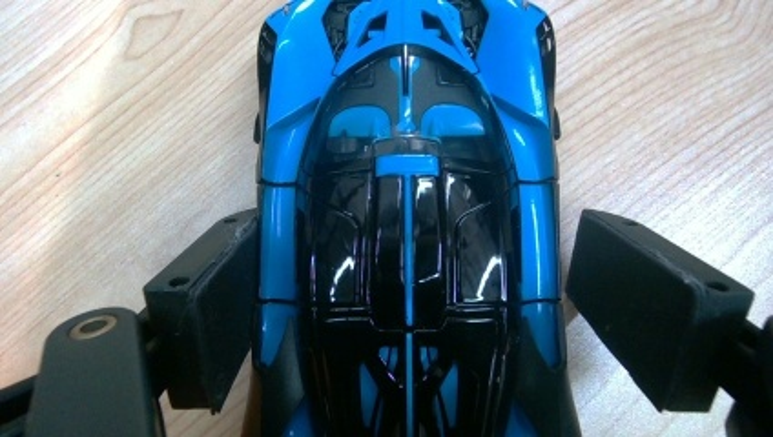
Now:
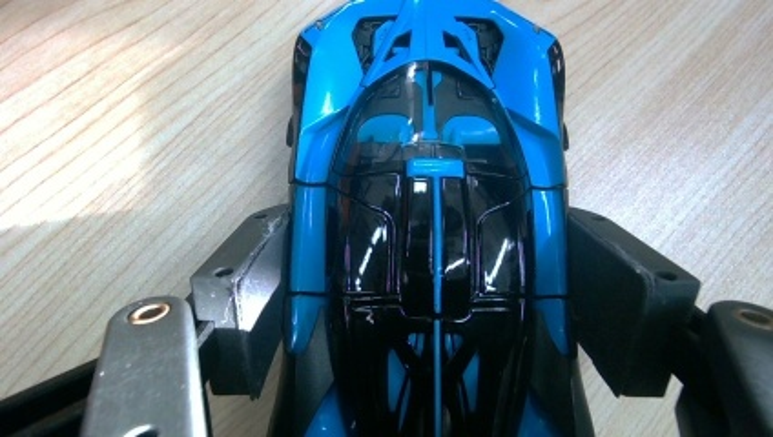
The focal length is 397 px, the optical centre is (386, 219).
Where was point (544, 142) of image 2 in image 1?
moved
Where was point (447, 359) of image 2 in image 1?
moved
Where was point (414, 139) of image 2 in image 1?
moved
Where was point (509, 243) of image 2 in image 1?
moved
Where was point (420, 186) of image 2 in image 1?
moved
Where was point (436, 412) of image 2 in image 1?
moved
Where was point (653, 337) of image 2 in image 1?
on the gripper
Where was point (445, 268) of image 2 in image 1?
moved
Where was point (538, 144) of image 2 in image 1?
moved
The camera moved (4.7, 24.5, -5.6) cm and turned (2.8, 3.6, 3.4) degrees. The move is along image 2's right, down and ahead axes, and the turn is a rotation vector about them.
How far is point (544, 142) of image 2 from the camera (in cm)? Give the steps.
In image 1: it moved, so can't triangulate
Depth by eye ≈ 8.3 cm
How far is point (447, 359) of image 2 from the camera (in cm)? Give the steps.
In image 1: it moved, so can't triangulate
Depth by eye ≈ 7.1 cm
